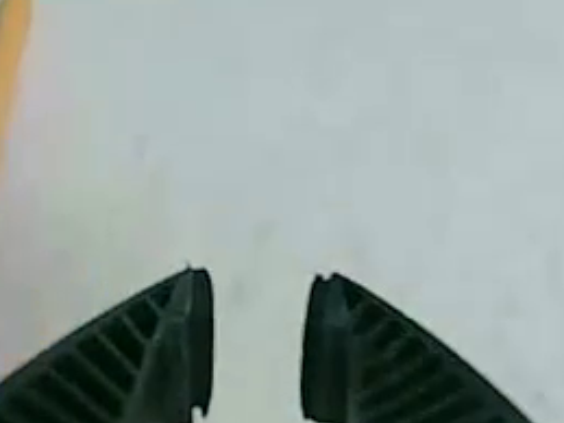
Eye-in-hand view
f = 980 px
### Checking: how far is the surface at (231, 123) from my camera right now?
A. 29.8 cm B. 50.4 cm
A

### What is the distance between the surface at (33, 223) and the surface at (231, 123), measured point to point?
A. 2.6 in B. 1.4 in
A

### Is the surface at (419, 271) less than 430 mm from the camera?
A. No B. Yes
B

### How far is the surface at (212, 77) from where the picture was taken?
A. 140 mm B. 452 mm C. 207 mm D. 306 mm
D

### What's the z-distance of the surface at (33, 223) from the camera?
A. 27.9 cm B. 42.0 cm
A

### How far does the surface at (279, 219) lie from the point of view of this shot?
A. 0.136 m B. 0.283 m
B

